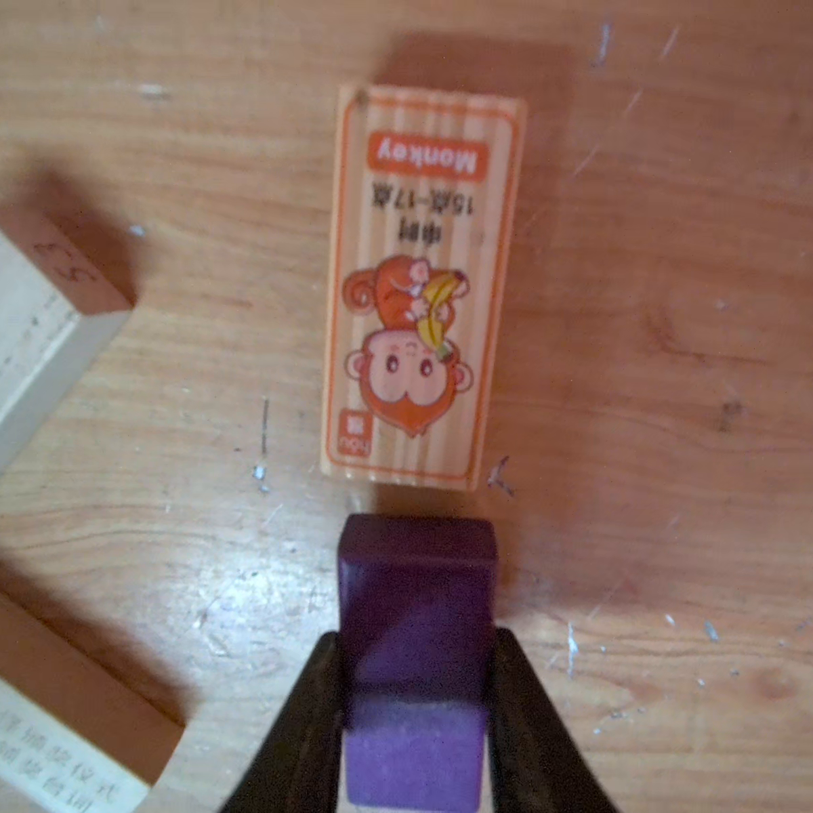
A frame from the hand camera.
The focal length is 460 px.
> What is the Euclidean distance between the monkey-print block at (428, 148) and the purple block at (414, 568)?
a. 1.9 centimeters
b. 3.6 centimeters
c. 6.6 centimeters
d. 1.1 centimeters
c. 6.6 centimeters
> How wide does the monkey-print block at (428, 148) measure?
2.8 centimeters
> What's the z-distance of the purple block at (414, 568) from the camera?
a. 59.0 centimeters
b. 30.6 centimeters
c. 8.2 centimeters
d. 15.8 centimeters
c. 8.2 centimeters
